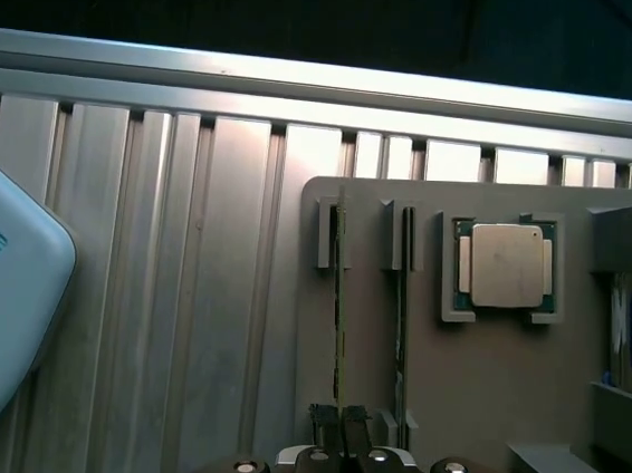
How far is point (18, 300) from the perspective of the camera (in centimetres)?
19.9

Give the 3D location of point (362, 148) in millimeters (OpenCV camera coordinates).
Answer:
(26, -49, 249)

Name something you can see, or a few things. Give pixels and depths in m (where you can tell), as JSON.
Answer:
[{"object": "holder", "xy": [487, 399], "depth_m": 0.229}, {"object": "ram", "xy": [340, 300]}, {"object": "square silver chip", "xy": [503, 264], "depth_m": 0.222}, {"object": "ribbed metal table", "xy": [187, 309], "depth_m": 0.239}]

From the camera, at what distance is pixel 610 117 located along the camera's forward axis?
10.01 inches

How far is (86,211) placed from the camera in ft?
0.79

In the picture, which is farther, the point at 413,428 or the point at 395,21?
the point at 395,21

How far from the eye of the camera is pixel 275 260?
241 mm

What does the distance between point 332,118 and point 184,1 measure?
1.07m

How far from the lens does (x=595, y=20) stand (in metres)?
1.19

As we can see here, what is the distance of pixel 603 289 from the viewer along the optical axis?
0.24 metres

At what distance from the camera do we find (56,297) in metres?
0.20

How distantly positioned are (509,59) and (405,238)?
1154 mm

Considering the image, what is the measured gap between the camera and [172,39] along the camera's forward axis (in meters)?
1.10

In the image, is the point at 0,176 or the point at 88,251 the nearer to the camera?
the point at 0,176

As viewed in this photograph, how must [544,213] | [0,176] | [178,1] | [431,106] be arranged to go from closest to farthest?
[0,176] < [544,213] < [431,106] < [178,1]

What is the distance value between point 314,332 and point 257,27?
107.1 cm

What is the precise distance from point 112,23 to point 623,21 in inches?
53.02

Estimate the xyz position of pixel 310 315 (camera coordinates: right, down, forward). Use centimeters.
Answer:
(-0.3, 4.2, 23.4)
